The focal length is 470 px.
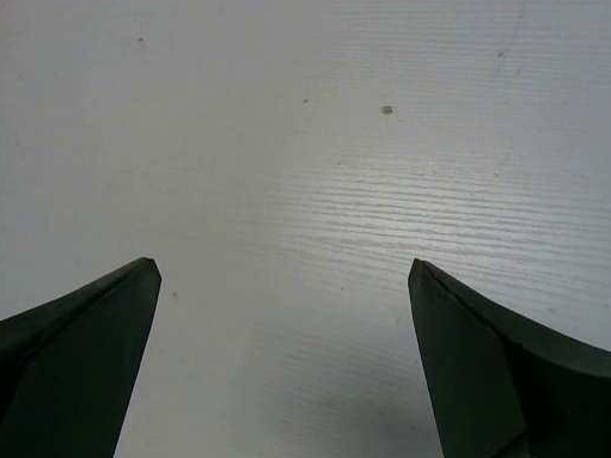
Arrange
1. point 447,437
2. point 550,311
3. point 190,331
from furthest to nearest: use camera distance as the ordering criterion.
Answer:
point 190,331, point 550,311, point 447,437

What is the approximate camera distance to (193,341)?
1.027 ft

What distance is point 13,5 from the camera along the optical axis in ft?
1.372

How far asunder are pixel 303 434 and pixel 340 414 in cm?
2.7

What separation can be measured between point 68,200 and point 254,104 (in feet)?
0.553

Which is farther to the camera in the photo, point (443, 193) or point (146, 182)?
point (146, 182)

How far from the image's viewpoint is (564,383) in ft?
0.211

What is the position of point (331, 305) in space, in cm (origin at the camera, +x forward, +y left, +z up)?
(28.6, -1.6, -4.6)

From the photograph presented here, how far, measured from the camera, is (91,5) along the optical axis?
1.267ft

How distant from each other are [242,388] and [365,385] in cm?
7.9

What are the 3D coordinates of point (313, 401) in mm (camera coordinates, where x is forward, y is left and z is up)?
(282, -5, -103)

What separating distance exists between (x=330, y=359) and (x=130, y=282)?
0.179 m

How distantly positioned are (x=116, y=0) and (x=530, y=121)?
331 millimetres

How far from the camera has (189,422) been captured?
0.306 metres

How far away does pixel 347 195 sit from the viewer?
29.2cm

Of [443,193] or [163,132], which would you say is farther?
[163,132]

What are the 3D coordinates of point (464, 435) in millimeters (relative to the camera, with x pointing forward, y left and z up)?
(103, -35, -45)

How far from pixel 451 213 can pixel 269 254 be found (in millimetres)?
115

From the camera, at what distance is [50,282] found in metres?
0.359

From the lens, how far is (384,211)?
0.283m

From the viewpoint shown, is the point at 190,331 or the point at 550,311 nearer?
the point at 550,311

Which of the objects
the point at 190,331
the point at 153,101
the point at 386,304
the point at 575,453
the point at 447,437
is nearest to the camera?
the point at 575,453

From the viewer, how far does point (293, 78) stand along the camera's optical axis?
0.315 metres
